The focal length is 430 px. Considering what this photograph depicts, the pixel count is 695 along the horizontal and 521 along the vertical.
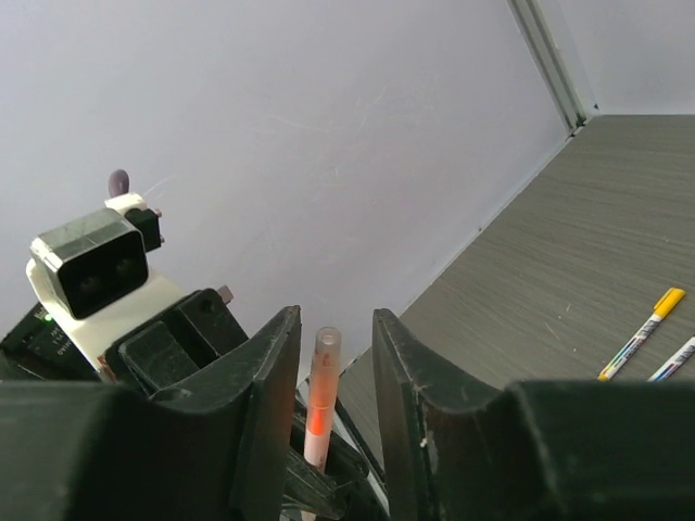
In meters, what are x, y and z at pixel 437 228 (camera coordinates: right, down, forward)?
(0.183, -0.071, 0.819)

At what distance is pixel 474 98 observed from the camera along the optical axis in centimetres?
76.0

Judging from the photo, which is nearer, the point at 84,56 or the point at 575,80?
the point at 84,56

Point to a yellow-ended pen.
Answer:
[648,331]

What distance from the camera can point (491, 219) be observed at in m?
0.805

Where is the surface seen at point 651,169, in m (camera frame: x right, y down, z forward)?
(0.461, -0.143, 0.629)

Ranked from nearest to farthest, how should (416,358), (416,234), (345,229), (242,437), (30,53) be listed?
(242,437), (416,358), (30,53), (345,229), (416,234)

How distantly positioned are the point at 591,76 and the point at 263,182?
0.615m

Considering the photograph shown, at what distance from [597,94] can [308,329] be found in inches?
27.06

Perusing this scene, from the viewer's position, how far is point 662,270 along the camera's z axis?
1.689 feet

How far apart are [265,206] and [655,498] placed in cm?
68.5

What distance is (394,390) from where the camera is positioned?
79 millimetres

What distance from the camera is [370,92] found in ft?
2.266

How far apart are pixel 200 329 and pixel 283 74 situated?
1.737 ft

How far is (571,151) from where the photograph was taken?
771 millimetres

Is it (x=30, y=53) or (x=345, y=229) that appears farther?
(x=345, y=229)

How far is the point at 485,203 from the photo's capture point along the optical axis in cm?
84.2

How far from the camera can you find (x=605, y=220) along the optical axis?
2.038 feet
